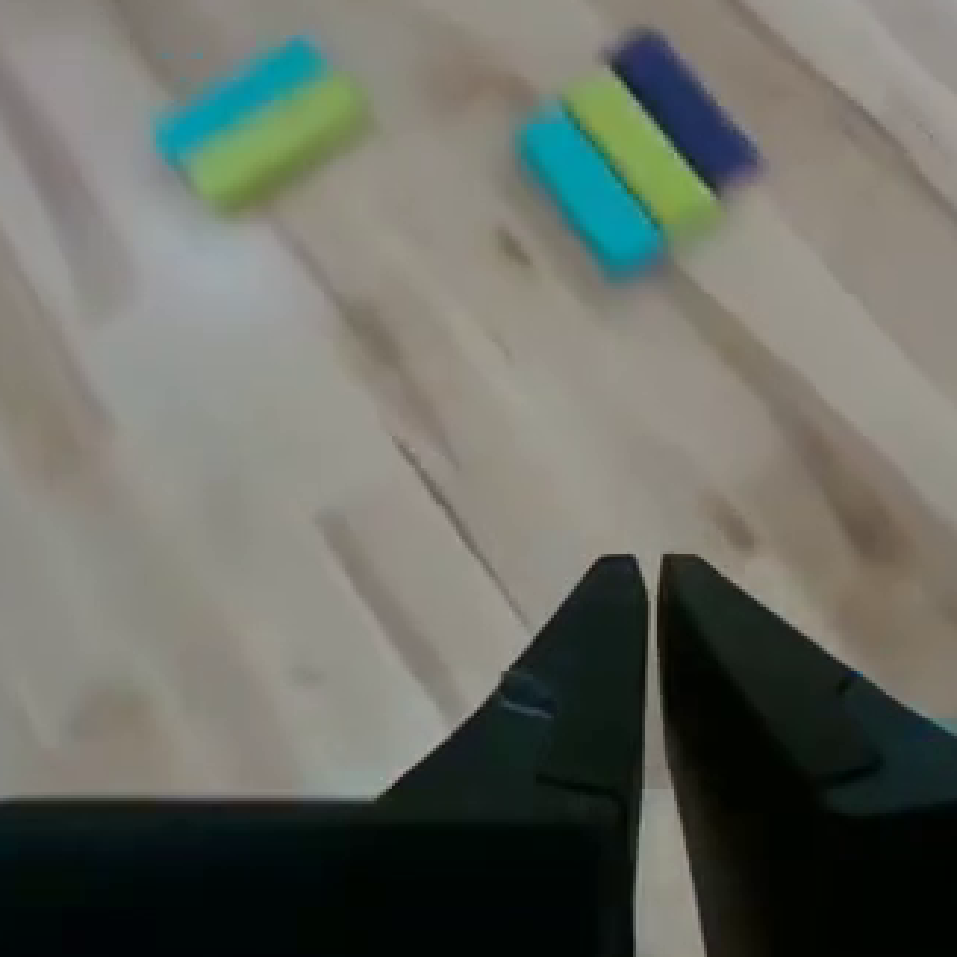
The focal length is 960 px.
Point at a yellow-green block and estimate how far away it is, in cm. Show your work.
Position in the image: (669, 186)
Opposite edges: (583, 81), (701, 228)
Size in pixels = √((701 - 583)² + (228 - 81)²) = 189 px
Physical size ≈ 7.9 cm
Distance = focal length × physical size / size in pixels = 960 × 7.9 / 189 = 40.1 cm
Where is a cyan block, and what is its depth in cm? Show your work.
Position in the image: (281, 69)
Opposite edges: (159, 151), (317, 49)
Size in pixels = √((317 - 159)² + (151 - 49)²) = 188 px
Physical size ≈ 7.9 cm
Distance = focal length × physical size / size in pixels = 960 × 7.9 / 188 = 40.3 cm
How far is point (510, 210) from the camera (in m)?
0.394
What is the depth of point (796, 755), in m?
0.064
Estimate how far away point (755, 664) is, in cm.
7.7
